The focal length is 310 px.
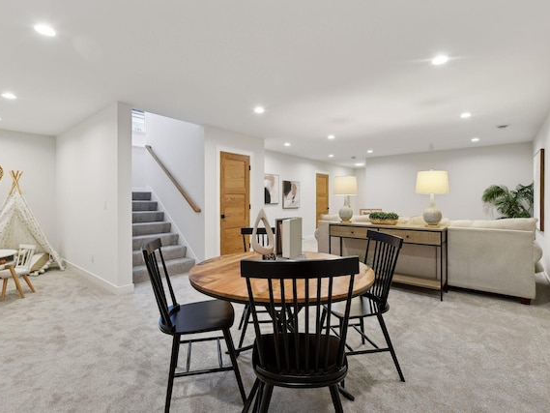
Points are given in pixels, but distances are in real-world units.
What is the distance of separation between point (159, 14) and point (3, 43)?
4.56 ft

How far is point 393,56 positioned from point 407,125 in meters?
2.70

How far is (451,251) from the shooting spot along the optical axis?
12.2ft

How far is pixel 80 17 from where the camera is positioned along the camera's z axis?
2112mm

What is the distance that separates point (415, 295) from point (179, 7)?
3.69 meters

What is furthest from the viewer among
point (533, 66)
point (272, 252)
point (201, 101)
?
point (201, 101)

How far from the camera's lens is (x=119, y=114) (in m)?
3.85

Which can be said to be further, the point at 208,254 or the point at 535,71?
the point at 208,254

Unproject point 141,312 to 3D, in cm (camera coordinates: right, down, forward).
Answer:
(-138, 110, 323)

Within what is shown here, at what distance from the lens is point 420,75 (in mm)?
3056

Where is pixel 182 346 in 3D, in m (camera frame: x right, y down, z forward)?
(-0.73, 1.10, 2.45)

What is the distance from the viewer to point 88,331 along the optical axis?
2803 mm

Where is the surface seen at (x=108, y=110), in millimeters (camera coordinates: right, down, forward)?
(-2138, -1233, 4030)

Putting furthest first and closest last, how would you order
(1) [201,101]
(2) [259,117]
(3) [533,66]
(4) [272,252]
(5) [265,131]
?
(5) [265,131], (2) [259,117], (1) [201,101], (3) [533,66], (4) [272,252]

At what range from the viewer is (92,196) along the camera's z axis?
4.39 metres

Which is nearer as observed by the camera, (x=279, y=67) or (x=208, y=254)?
(x=279, y=67)

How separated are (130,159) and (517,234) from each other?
180 inches

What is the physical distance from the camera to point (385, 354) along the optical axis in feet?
7.50

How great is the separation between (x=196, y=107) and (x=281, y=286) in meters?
3.50

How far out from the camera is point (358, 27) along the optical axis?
2224mm

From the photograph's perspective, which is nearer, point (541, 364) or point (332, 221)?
point (541, 364)

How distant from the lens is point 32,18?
213cm

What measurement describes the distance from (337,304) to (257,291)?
83cm
